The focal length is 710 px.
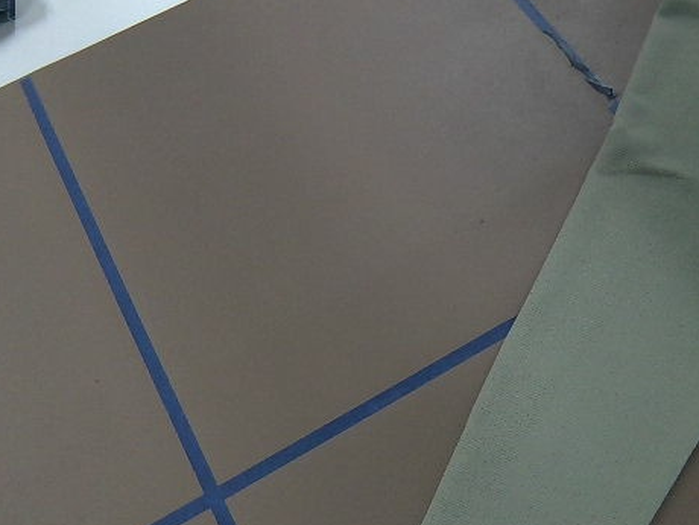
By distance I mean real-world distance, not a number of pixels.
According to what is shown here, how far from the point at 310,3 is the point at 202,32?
9.7cm

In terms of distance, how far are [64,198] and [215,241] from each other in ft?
0.428

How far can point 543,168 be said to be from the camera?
538 millimetres

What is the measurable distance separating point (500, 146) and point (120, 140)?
30.5 centimetres

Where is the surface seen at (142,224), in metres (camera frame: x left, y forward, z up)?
(0.159, 0.551, 0.029)

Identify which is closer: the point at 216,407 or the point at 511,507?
the point at 511,507

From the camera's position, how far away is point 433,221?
528 millimetres

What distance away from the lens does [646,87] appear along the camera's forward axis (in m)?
0.560

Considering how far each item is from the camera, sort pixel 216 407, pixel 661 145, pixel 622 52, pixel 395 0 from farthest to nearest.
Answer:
pixel 395 0 → pixel 622 52 → pixel 661 145 → pixel 216 407

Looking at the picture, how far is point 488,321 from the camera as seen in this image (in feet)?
1.613

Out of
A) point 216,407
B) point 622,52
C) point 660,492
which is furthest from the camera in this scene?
point 622,52

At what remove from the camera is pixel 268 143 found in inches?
22.47

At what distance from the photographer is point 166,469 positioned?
47.0 cm

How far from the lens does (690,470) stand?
0.438 metres

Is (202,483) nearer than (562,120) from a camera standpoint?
Yes

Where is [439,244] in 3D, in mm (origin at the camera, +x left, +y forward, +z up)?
(-67, 520, 13)

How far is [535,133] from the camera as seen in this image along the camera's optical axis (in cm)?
55.2

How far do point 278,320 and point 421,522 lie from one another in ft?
0.559

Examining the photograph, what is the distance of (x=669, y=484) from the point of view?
43.3 centimetres

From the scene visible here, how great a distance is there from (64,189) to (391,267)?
26.8cm

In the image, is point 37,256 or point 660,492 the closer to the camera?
point 660,492

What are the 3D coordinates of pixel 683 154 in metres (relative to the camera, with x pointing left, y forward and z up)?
(-0.253, 0.532, 0.082)

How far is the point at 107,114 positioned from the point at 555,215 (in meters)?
0.370
